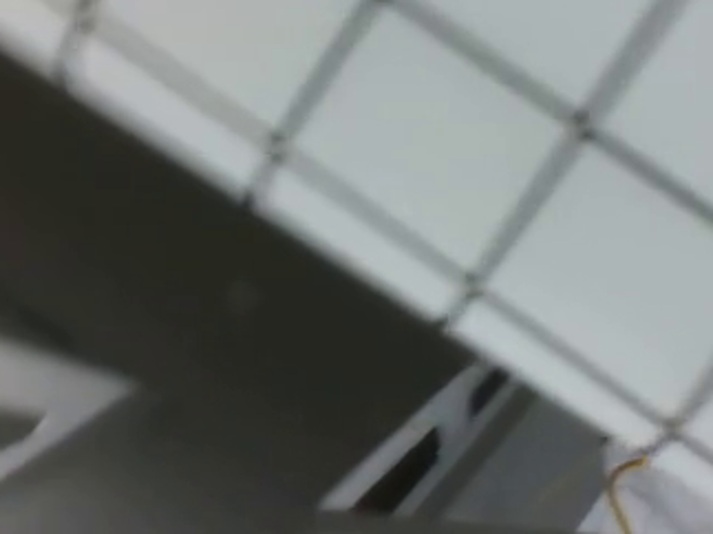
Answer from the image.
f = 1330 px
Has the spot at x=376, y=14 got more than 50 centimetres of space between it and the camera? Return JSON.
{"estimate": false}
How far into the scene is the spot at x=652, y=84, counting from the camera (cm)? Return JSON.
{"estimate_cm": 25.0}
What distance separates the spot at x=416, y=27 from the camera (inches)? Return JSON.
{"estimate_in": 9.9}
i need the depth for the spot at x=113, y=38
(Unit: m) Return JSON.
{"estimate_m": 0.257}
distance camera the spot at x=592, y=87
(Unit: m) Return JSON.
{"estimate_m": 0.251}
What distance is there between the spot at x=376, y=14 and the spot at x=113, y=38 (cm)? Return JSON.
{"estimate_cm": 5.0}
